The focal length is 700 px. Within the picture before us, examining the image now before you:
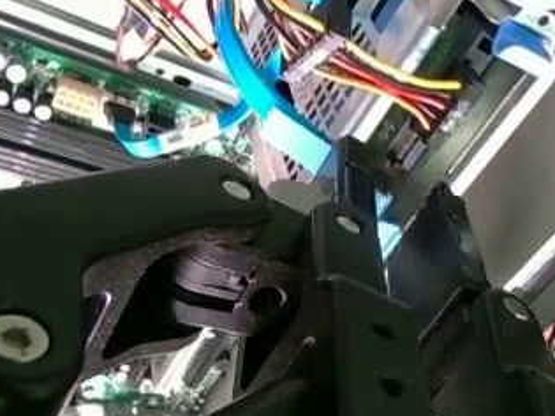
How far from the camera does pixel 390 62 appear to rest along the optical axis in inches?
8.40

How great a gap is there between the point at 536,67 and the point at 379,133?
0.169ft

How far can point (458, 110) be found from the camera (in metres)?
0.199

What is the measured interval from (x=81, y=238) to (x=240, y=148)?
0.287 metres

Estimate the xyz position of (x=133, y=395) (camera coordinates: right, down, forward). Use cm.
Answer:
(-10.1, 13.3, 49.7)

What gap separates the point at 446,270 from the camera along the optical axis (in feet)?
0.451

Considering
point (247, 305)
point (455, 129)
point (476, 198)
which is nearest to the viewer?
point (247, 305)

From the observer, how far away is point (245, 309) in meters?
0.117

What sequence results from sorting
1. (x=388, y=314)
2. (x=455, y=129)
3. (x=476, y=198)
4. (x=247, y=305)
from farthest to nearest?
(x=476, y=198), (x=455, y=129), (x=247, y=305), (x=388, y=314)

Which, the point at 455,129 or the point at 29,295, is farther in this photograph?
the point at 455,129

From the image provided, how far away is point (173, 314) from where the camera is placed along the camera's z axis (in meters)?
0.112

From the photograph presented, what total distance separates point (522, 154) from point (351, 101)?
0.330 ft

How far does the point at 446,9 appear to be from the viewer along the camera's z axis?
0.202 meters

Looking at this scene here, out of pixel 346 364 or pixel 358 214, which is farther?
pixel 358 214

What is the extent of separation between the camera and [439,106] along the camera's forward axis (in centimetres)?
20.2

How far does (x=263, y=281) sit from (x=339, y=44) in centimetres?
8.3

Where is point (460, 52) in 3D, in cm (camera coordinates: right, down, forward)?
(5.3, -4.5, 20.1)

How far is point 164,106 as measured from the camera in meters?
0.352

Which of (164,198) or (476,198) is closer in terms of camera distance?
(164,198)

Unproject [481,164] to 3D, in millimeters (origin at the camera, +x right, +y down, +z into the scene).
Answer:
(68, -14, 226)

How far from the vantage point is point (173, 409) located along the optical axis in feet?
1.683

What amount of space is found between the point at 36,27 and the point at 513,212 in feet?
0.735

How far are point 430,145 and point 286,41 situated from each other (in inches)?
2.14
